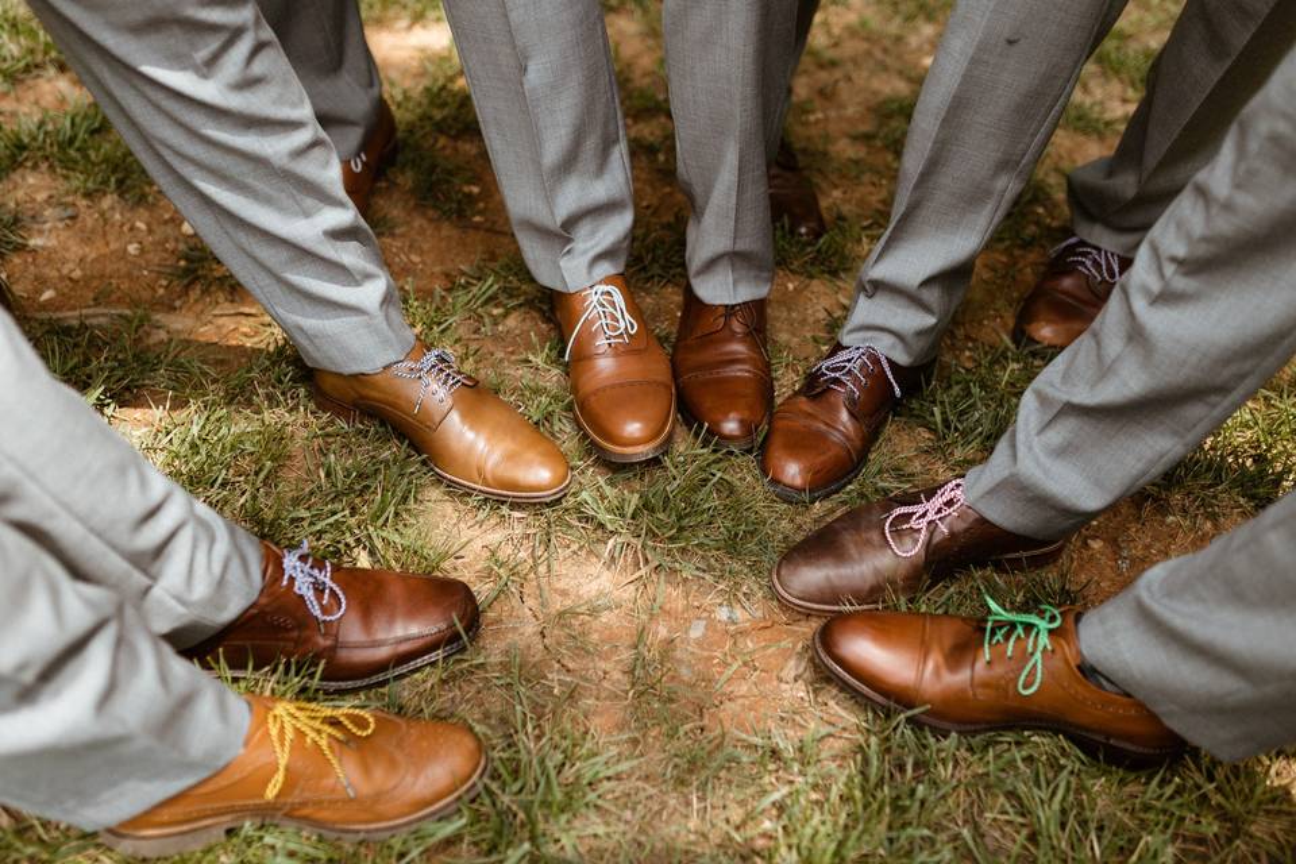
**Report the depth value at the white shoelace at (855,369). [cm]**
Roughly 102.7 centimeters from the viewpoint.

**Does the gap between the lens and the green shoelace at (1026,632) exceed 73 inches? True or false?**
False

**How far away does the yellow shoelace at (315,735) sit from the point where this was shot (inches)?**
30.9 inches from the camera.

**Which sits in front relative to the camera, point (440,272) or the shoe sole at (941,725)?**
The shoe sole at (941,725).

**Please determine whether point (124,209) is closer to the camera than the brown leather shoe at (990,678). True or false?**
False

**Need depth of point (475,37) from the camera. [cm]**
The depth is 92.4 centimeters.

